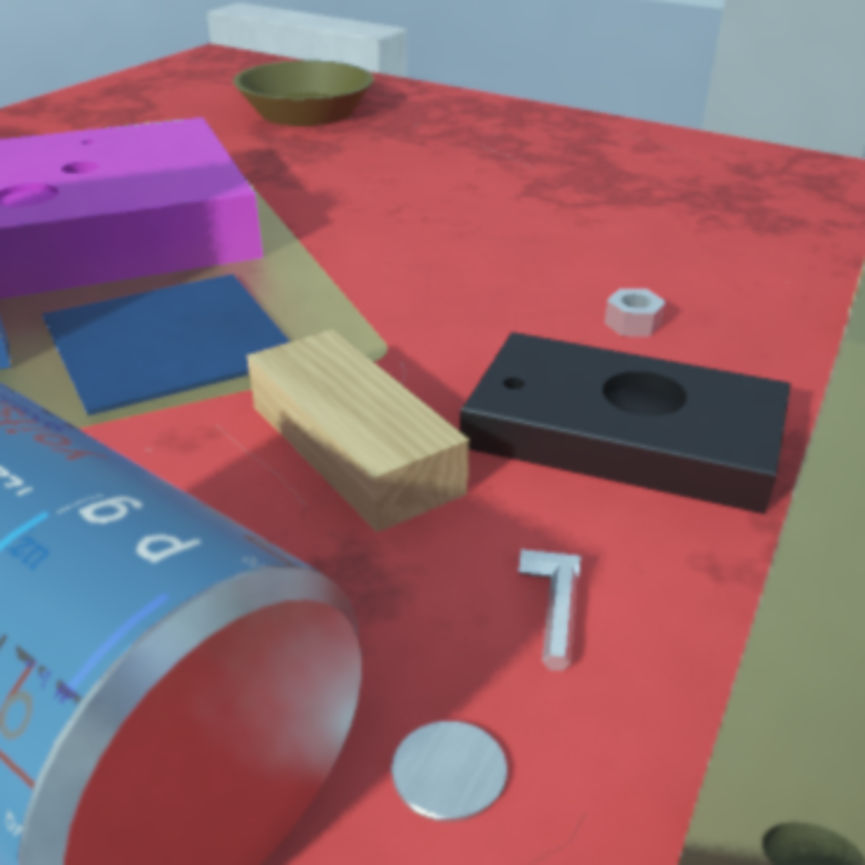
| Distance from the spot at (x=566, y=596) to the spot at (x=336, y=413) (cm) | 9.1 |
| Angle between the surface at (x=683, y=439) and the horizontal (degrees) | 0 |
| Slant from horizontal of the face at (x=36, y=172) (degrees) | 1 |
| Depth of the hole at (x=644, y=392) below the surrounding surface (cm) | 0.6 |
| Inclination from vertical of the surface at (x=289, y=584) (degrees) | 36 |
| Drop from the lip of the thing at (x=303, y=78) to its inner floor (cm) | 1.5 |
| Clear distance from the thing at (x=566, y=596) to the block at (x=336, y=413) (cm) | 3.3 |
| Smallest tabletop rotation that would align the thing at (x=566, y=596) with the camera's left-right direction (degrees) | 80 |
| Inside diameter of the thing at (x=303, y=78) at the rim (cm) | 7.6 |
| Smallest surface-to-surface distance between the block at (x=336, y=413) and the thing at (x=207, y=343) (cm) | 1.8 |
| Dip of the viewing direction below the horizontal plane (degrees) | 34 |
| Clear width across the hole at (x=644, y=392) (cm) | 2.7 |
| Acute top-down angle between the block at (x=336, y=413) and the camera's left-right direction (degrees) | 56 |
